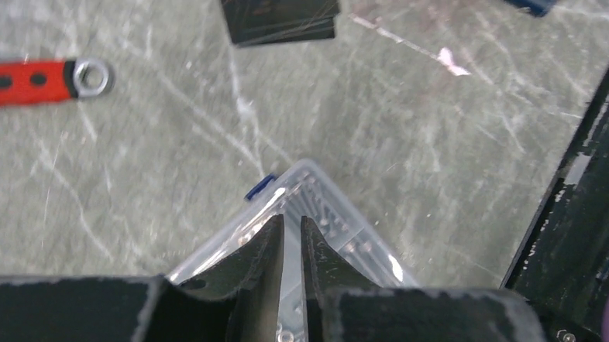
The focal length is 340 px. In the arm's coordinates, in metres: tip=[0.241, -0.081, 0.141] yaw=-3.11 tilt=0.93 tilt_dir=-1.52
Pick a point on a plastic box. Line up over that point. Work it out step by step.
Plastic box: at (303, 194)
Spot straight below the gripper: (303, 213)
Offset right in the picture ≈ 0.001 m
Offset up in the picture ≈ 0.016 m
Picture right, in the arm's axes = (cos(yaw), sin(yaw)) = (cos(-3.11), sin(-3.11)) = (-1.000, -0.032)
Picture up, in the arm's axes = (-sin(yaw), cos(yaw)) = (0.032, -1.000)
Move = offset right × picture right + offset up × picture up = 0.001 × (-1.000, -0.032) + 0.016 × (0.032, -1.000) = (0.000, -0.016) m
Target = tip + move = (0.241, -0.081) + (0.000, -0.016) = (0.241, -0.097) m
Distance to move = √(0.000² + (-0.016)²) = 0.016 m
Already lined up (within 0.02 m)? 0.016 < 0.02, so yes
